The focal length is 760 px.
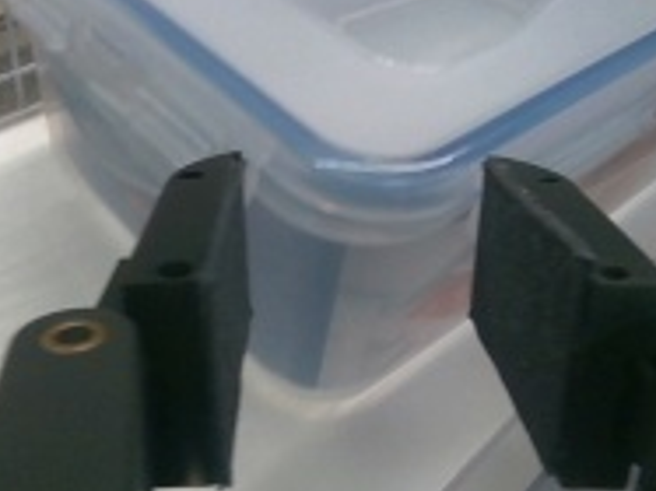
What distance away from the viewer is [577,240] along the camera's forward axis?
0.272 ft

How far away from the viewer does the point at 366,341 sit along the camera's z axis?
14.6 centimetres

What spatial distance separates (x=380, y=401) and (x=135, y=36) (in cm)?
8.9

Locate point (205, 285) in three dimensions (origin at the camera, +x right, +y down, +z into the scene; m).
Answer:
(-0.013, 0.004, 0.080)

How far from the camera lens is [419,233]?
0.116 m

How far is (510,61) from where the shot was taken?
15.7 cm

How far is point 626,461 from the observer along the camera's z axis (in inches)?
3.39

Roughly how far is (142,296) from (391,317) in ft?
0.242

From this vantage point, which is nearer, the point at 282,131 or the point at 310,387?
the point at 282,131

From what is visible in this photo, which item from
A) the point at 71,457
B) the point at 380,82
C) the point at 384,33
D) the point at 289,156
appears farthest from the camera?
the point at 384,33

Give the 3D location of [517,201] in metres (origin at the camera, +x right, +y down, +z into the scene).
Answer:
(0.023, -0.005, 0.095)

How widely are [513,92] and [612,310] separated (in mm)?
76

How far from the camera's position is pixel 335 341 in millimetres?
138

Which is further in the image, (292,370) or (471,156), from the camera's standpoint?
(292,370)

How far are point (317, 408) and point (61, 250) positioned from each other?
7.4 centimetres

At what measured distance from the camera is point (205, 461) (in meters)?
0.085

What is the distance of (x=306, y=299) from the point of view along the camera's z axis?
13.2cm

